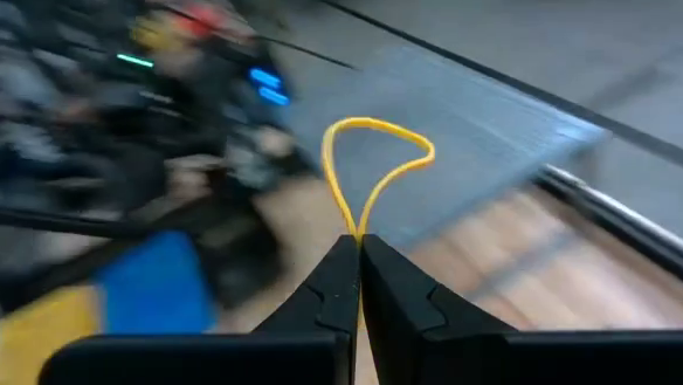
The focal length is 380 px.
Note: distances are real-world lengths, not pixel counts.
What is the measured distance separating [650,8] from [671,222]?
179.6 cm

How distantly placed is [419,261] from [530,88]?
2.068m

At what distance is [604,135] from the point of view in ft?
1.077

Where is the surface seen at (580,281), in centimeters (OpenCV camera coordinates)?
(23.5, 8.7, 37.9)

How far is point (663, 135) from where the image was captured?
164.2cm

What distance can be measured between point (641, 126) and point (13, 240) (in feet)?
7.199

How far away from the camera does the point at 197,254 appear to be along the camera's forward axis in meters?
0.536

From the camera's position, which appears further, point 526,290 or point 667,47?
point 667,47

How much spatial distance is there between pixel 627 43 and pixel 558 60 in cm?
36.2

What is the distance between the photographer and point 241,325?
452 millimetres

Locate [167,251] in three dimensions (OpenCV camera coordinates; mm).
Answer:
(-245, 82, 529)

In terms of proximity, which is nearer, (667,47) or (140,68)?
(140,68)

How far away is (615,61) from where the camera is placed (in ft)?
6.933

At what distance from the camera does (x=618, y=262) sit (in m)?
0.382

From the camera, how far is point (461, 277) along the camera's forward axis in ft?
1.374

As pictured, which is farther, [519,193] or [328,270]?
[519,193]

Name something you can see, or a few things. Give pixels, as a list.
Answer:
- yellow rubber band [370,170]

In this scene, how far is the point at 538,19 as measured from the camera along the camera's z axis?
8.940 ft
